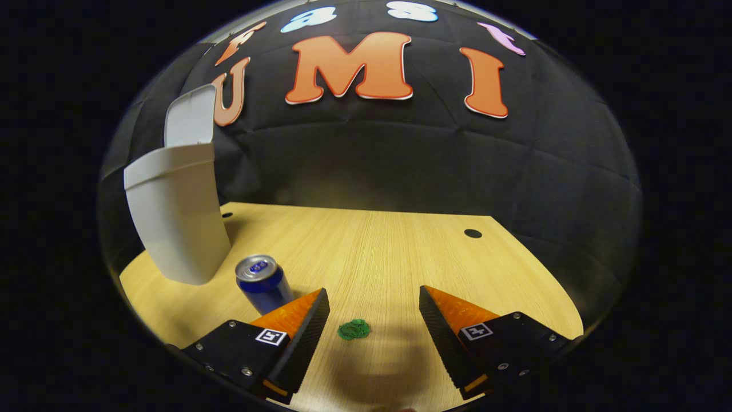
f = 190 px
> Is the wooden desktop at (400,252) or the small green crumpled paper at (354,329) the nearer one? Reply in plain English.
Going with the small green crumpled paper.
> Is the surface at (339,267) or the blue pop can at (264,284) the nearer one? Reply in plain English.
Going with the blue pop can at (264,284).
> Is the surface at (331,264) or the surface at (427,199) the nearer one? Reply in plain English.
Going with the surface at (331,264).
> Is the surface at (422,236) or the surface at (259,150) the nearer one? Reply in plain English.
Going with the surface at (422,236).
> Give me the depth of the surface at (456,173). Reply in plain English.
Depth: 48.8 centimetres.
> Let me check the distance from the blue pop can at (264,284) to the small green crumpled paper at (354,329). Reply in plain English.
Straight line: 12.5 centimetres.
